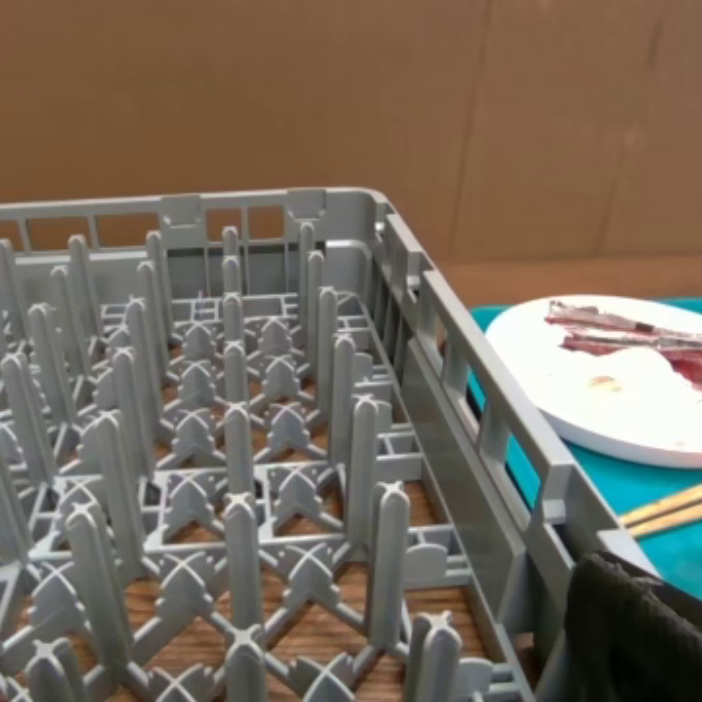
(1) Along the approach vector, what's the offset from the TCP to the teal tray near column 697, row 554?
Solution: 15.3 cm from the fingertips.
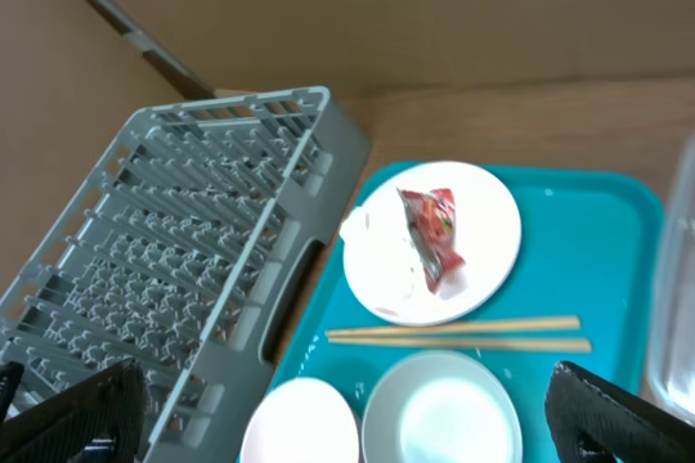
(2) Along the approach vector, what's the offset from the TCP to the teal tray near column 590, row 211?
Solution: 28.0 cm from the fingertips.
